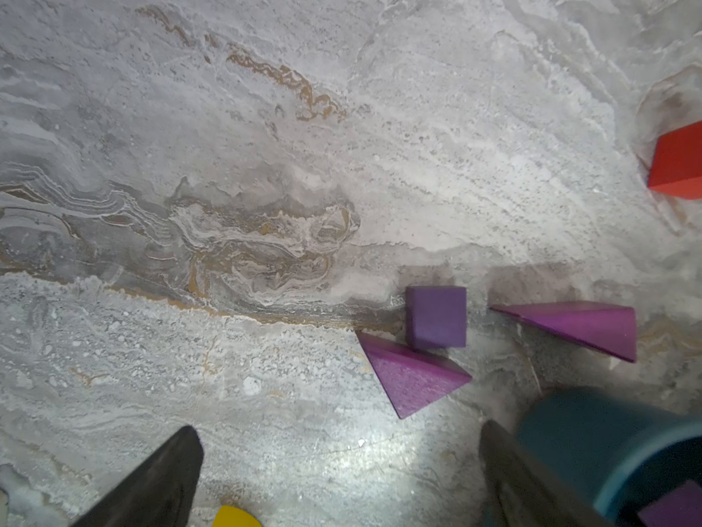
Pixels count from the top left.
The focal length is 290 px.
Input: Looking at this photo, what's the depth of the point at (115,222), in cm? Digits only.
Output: 15.6
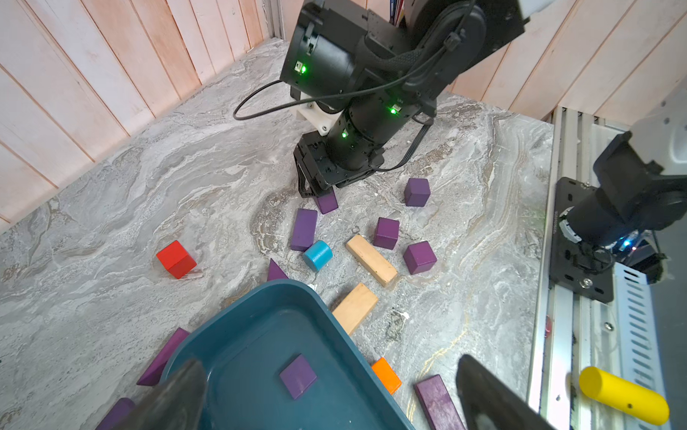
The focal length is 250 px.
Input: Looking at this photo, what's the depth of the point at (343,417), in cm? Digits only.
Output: 25.6
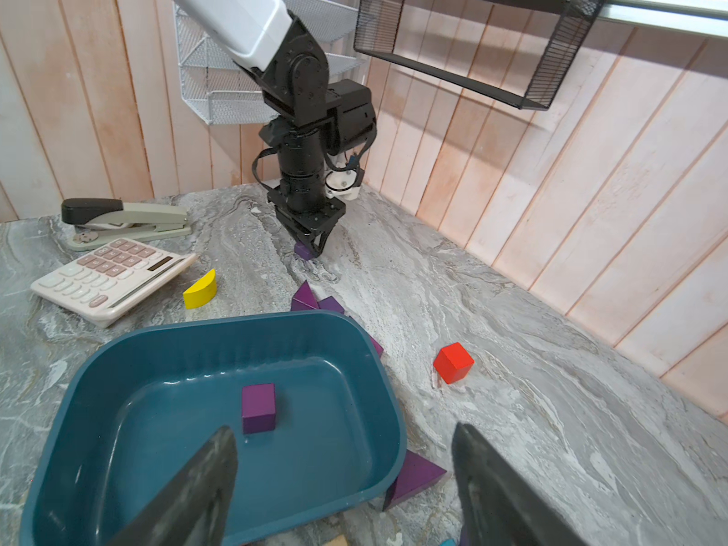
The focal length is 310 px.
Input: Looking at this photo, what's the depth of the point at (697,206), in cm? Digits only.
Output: 42.3
